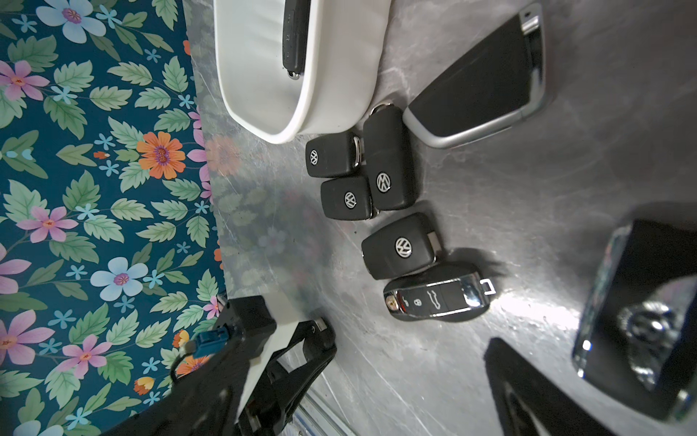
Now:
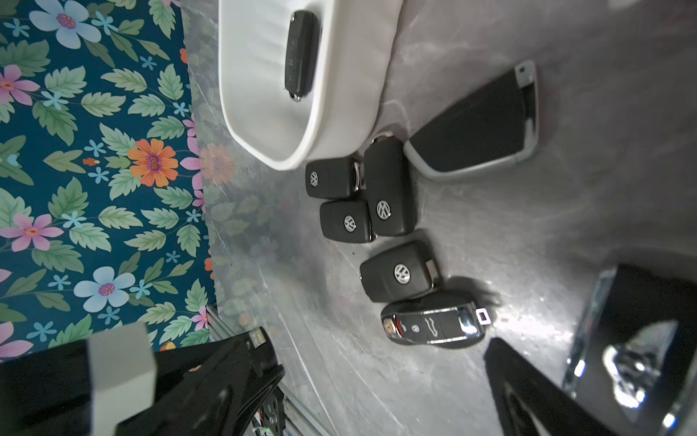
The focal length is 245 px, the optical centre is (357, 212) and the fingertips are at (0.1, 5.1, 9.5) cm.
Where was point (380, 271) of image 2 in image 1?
[381, 246]
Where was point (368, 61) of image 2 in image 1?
[364, 25]
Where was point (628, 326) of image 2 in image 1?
[645, 284]
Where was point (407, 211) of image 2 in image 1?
[407, 182]
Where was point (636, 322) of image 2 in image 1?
[654, 279]
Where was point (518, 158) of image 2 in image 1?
[523, 112]
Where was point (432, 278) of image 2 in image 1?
[434, 251]
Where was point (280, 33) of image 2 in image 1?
[277, 9]
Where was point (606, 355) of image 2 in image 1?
[621, 317]
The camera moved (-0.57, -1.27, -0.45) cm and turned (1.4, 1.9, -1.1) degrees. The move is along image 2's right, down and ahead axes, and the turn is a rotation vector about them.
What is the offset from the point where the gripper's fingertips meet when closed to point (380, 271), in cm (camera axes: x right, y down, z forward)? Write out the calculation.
Match in image 1: (381, 246)
Lens distortion: small, but non-square pixels can throw off triangulation
Depth: about 17.2 cm
Right of the camera: about 1.6 cm
Down from the camera: about 3.8 cm
Offset = (right, down, depth) - fingertips = (1.6, 3.8, 17.2) - (0.1, 5.1, 9.5) = (1.5, -1.3, 7.7) cm
Between the fingers? no
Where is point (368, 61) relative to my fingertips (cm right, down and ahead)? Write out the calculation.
Match in image 1: (364, 25)
Lens distortion: small
Corrected for the turn = (364, 25) rotated by (-1.4, -1.9, 1.1) degrees = (359, 35)
Shift in y = 35 - 61 = -26 px
Pixels from centre = 35 - 212 = -177 px
Depth = (focal length * move down - pixels from centre * move ahead) / shift = (245 * (-1.27) - (-177) * (-0.45)) / (-26) = (-311.15 - 79.65) / (-26) = -390.8 / (-26) = 15.0 cm
Right of the camera: about 0.7 cm
Down from the camera: about -8.6 cm
Offset = (right, down, depth) - fingertips = (0.7, -8.6, 15.0) - (0.1, 5.1, 9.5) = (0.6, -13.7, 5.5) cm
Between the fingers? no
